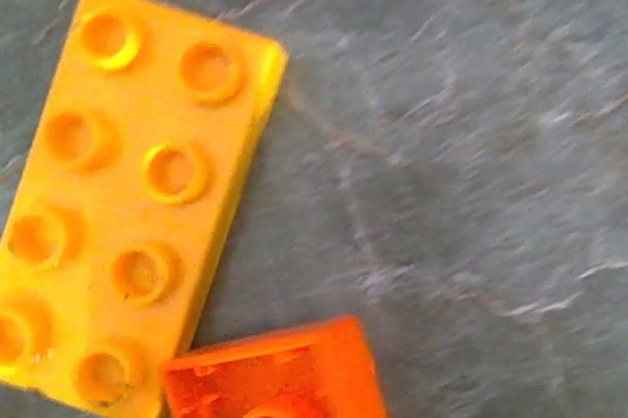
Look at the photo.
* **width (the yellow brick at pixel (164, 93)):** 0.032 metres
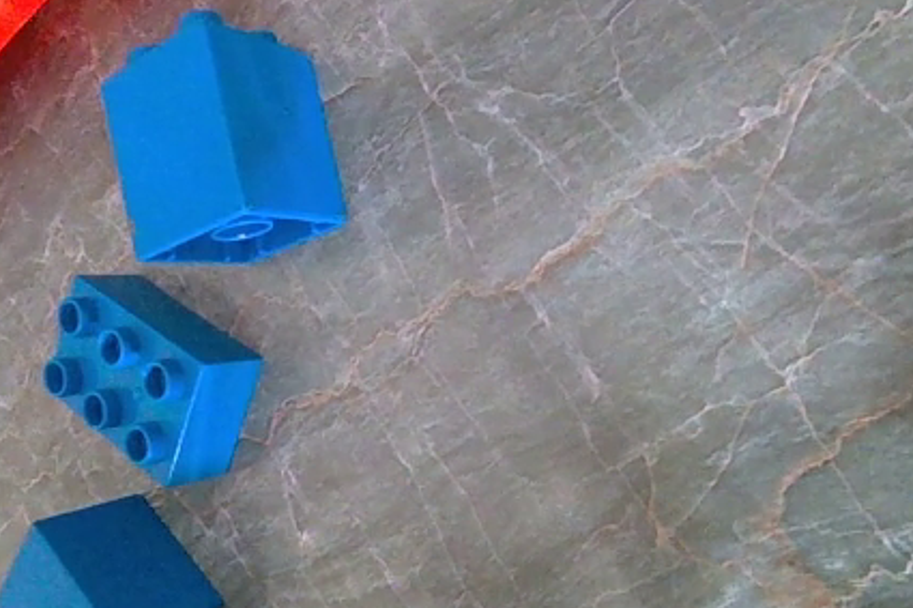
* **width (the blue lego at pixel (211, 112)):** 0.043 metres
